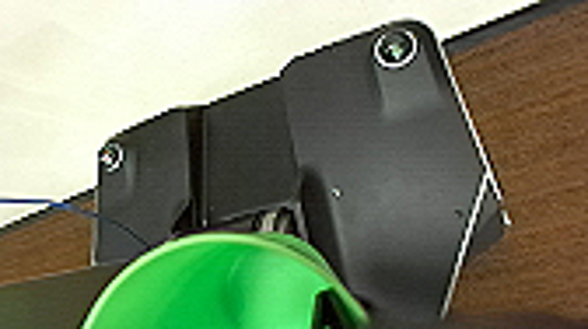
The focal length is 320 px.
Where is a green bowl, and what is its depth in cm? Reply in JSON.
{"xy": [211, 281], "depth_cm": 16.6}
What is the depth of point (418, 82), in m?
0.417
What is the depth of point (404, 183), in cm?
39.6
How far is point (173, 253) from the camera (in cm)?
13.2
